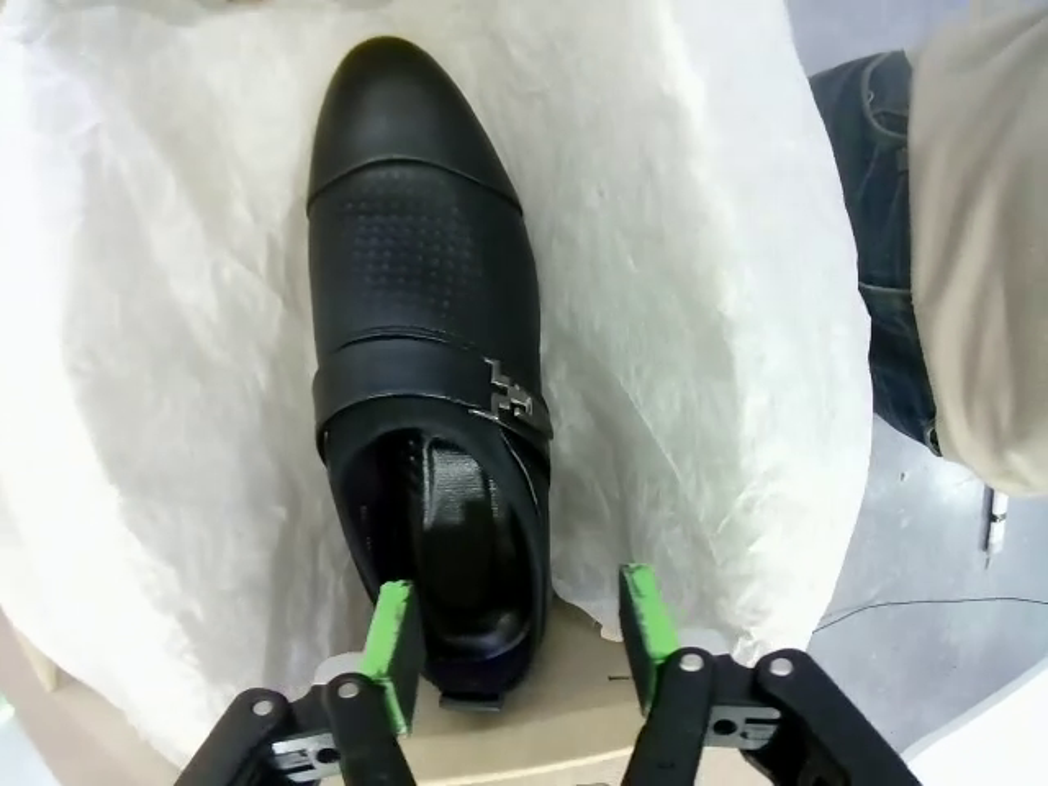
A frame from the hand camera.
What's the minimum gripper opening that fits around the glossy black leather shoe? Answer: 8.1 cm
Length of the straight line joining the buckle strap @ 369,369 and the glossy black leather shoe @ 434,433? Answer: 2.9 cm
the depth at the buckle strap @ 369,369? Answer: 18.4 cm
